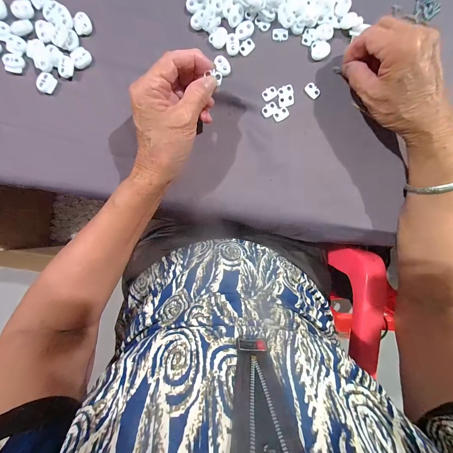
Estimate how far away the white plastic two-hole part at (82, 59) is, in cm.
25.6
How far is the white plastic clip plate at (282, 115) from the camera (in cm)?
26.8
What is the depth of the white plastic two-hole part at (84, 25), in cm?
25.2
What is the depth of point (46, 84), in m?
0.253
